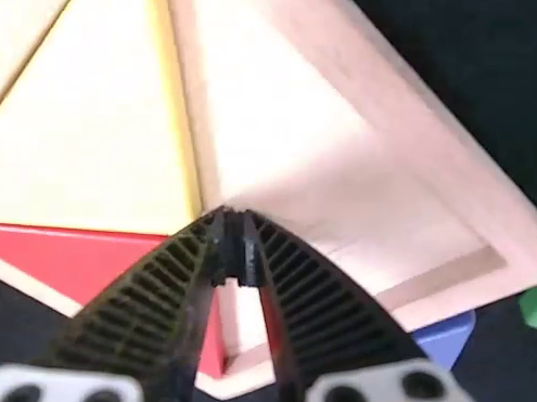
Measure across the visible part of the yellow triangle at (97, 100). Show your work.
Actual size ≈ 4.0 cm
Endpoints: (33, 57), (193, 164)
Size in the image = √((193 − 33)² + (164 − 57)²) = 192 px
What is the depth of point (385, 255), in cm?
12.9
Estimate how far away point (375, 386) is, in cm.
7.6
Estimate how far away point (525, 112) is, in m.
0.096
